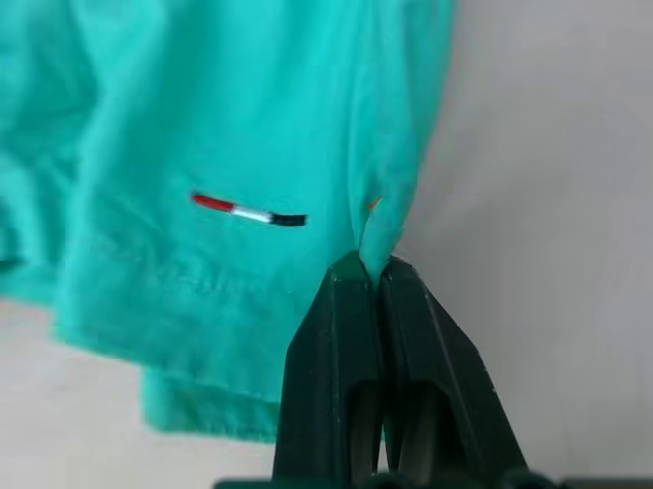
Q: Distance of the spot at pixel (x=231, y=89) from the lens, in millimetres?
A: It's roughly 125 mm from the lens.
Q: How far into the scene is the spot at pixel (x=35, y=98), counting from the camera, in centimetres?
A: It's about 12.7 cm away.
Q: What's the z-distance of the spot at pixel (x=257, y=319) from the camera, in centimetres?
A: Depth: 11.0 cm.
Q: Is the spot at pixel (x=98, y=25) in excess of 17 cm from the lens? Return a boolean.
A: False
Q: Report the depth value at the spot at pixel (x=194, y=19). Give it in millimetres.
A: That's 123 mm.
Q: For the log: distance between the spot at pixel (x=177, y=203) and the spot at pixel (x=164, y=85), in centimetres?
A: Around 3.7 cm, point to point.
